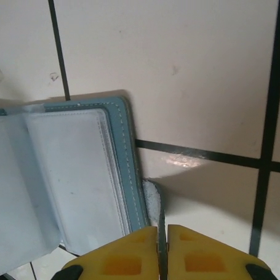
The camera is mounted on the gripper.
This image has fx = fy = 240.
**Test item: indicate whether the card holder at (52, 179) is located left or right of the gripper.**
Left.

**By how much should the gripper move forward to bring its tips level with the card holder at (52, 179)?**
Approximately 55mm.

